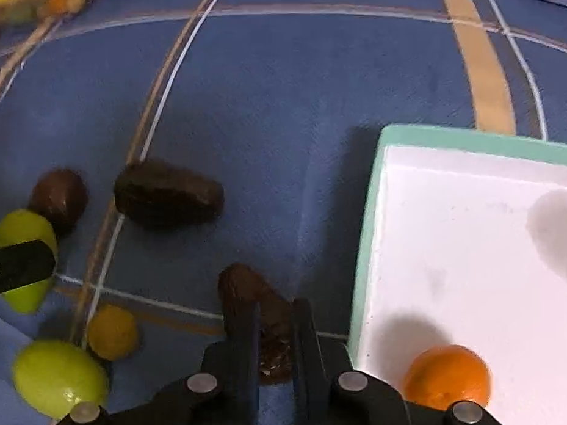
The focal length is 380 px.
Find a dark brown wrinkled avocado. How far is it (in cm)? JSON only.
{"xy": [160, 195], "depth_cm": 16.8}
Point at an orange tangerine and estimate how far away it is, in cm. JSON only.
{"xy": [445, 374], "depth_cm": 11.2}
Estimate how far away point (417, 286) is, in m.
0.15
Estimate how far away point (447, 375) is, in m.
0.11
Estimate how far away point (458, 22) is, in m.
0.22
